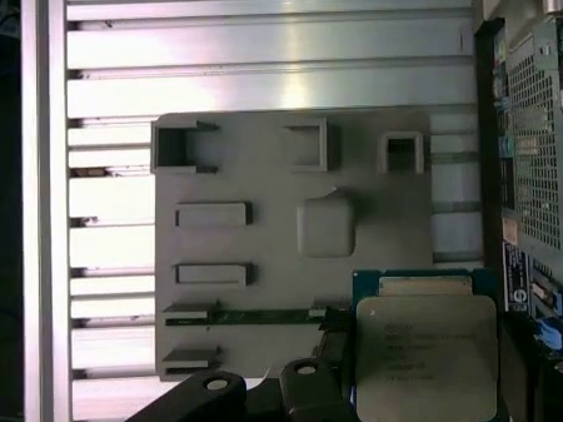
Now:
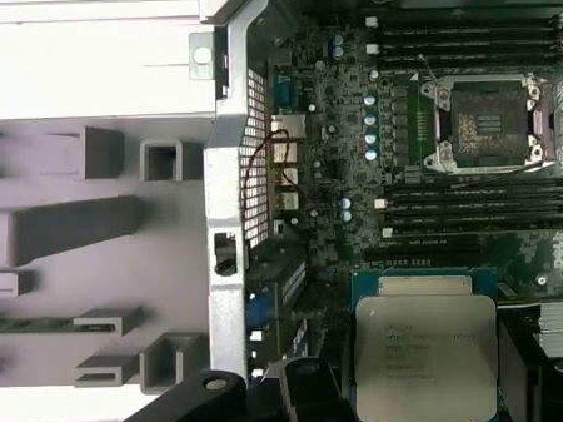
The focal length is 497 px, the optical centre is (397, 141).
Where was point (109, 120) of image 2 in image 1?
[325, 113]
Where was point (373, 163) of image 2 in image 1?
out of view
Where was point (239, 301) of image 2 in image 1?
out of view
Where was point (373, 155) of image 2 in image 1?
out of view
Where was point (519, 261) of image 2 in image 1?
out of view
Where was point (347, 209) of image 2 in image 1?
out of view
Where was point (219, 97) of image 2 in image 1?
out of view
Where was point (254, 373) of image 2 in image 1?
out of view
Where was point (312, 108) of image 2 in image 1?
hidden
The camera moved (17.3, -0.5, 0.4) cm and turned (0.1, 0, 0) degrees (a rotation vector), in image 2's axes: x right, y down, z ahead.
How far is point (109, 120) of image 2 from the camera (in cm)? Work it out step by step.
In image 1: (325, 113)
Lens distortion: small
Without the rotation = (325, 113) rotated by (-0.1, 0, 0) degrees = (325, 114)
Disparity in x = 325 - 109 = 216 px
Pixels from centre = 325 - 397 = -72 px
Depth = (focal length * move right - pixels from centre * move ahead) / disparity = (497 * 17.3 - (-72) * 0.4) / 216 = (8598.1 - (-28.8)) / 216 = 8626.9 / 216 = 39.9 cm
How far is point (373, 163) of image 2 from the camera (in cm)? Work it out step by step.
In image 1: out of view, so can't triangulate
Depth by eye ~ 38.3 cm
